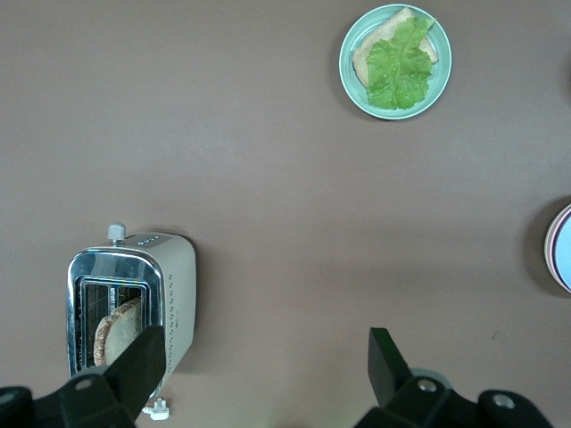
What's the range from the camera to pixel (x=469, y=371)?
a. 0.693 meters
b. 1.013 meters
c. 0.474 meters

a

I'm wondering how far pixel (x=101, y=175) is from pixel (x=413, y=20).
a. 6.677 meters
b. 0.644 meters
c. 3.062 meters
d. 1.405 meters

b

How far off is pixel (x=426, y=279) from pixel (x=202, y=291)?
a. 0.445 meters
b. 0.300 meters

a

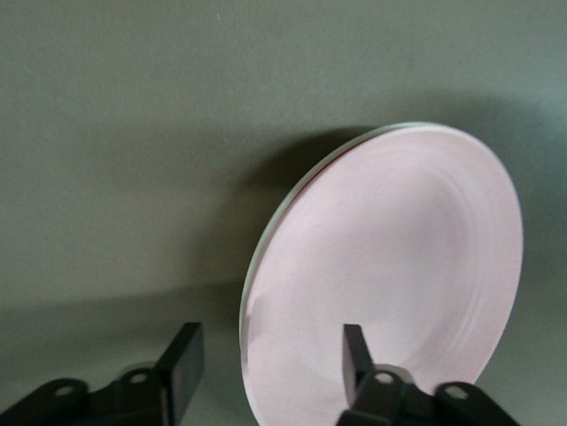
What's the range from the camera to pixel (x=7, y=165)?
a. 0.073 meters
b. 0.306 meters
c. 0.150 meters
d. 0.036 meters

c

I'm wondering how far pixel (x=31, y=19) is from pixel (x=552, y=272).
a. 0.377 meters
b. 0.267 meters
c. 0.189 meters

a

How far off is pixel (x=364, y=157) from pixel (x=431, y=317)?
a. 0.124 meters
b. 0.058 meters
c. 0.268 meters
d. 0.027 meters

a

